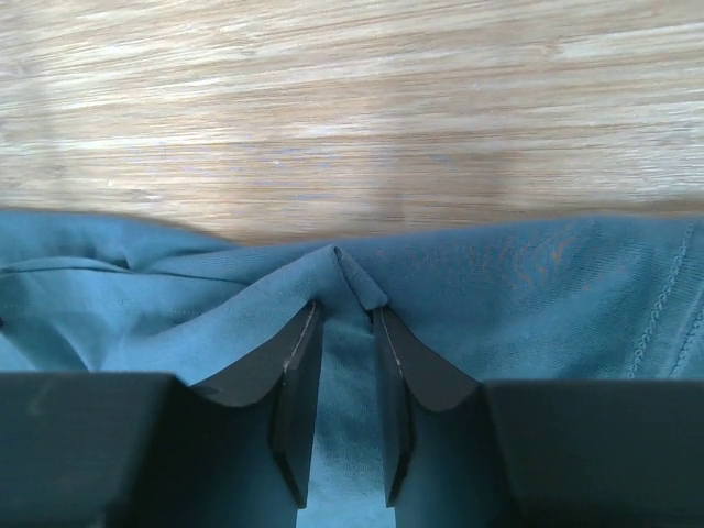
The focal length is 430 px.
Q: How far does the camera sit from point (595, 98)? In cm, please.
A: 11.2cm.
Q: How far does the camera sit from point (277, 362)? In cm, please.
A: 9.1cm.
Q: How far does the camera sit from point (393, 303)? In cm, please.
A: 13.9cm.
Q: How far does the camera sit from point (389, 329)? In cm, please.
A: 11.6cm.
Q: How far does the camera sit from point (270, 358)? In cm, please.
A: 9.4cm.
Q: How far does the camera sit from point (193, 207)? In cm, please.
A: 17.2cm.
